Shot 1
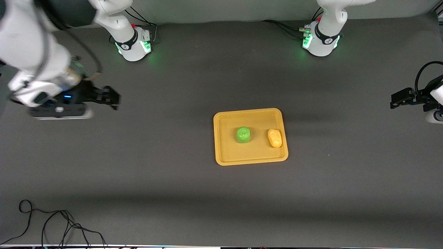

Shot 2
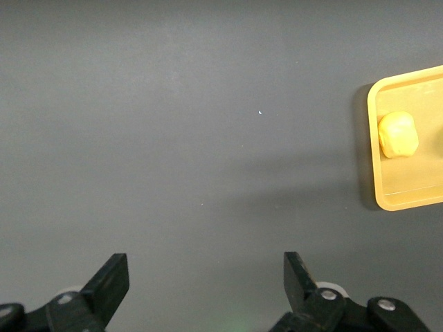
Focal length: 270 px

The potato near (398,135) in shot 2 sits 48.6cm from the camera.
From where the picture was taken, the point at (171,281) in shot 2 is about 62.3cm away.
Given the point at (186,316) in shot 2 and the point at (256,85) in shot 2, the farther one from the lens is the point at (186,316) in shot 2.
